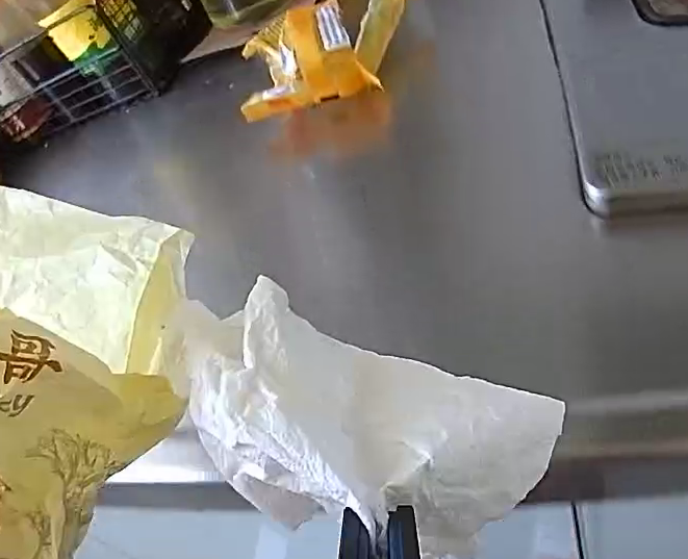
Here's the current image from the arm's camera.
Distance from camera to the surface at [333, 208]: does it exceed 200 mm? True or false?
true
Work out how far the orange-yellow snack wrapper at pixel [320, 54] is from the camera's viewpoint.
approx. 334 mm
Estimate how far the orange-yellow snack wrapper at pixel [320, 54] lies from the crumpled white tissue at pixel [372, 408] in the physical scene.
approx. 257 mm
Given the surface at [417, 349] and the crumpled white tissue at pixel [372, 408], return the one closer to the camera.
the crumpled white tissue at pixel [372, 408]
